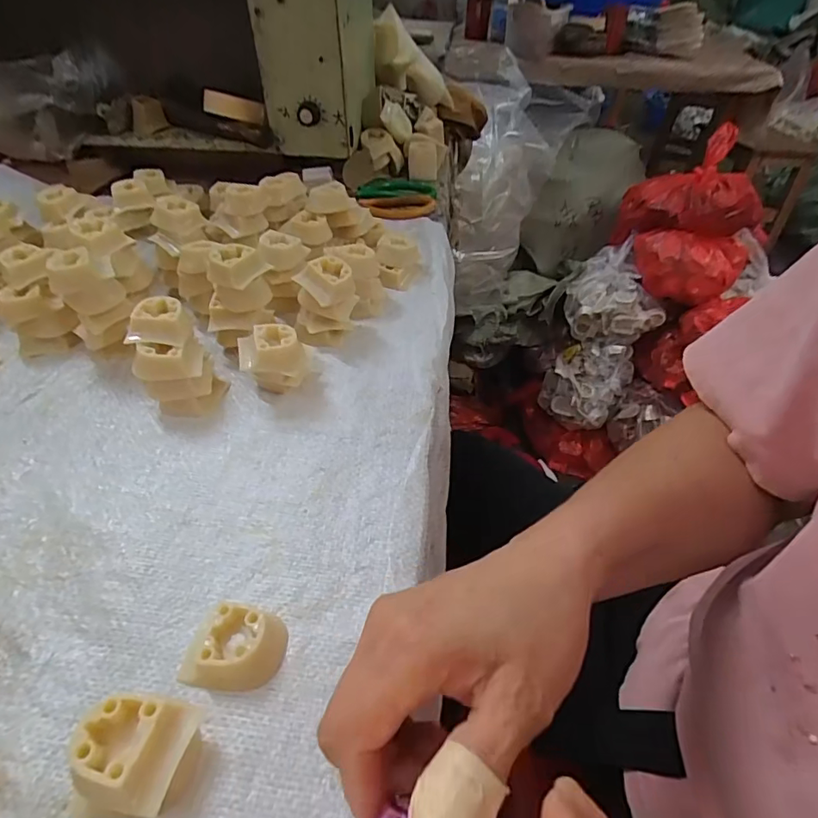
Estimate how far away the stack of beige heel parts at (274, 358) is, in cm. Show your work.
Edges: (238, 358), (310, 358)
Actual size: about 5.3 cm
Size in pixels = 310 - 238 = 72 px
Focal length: about 510 px
Distance = focal length * actual size / size in pixels = 510 * 5.3 / 72 = 37.5 cm
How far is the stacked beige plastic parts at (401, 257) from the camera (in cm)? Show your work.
Edges: (397, 233), (397, 290)
Actual size: about 5.6 cm
Size in pixels = 290 - 233 = 57 px
Distance = focal length * actual size / size in pixels = 510 * 5.6 / 57 = 50.1 cm
